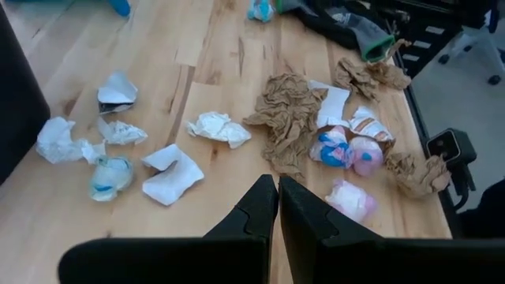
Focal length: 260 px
Suppose the image is cut in two down the middle and only the left piece is saved. Is the scattered trash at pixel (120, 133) in the saved piece?
yes

Sweeping upward from the bottom border of the picture, would the white tissue wad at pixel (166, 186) be reached before the scattered trash?
yes

If I poke the scattered trash on its left side, will it slide toward the centre of the photo?
yes

